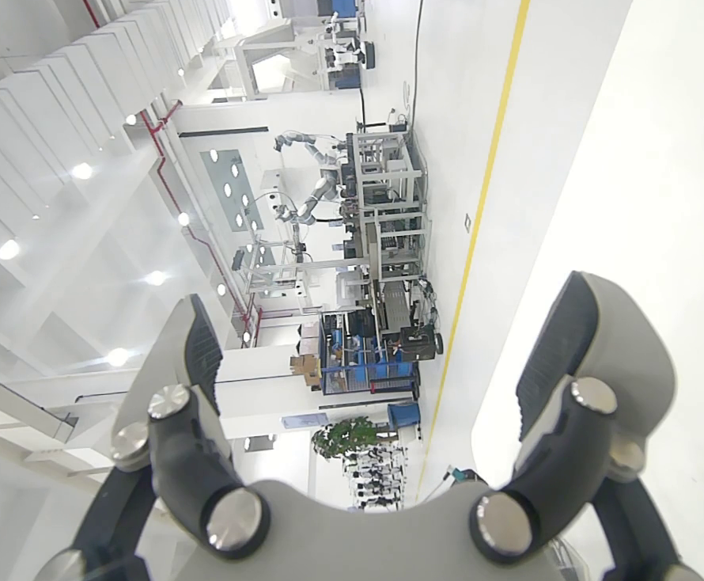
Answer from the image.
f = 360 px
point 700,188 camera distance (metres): 0.2
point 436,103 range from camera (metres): 3.3
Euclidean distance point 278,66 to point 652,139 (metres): 7.0
